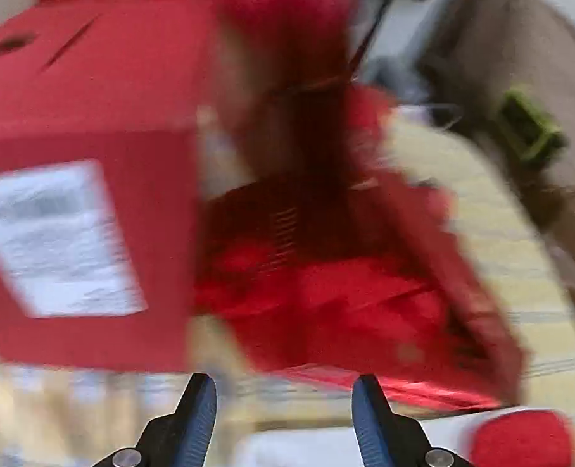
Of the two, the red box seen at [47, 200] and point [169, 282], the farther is point [169, 282].
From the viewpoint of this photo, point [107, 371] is 14.8 cm away.
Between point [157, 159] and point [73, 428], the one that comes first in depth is point [157, 159].
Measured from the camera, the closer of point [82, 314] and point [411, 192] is point [82, 314].
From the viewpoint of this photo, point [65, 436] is 12.2 cm away.
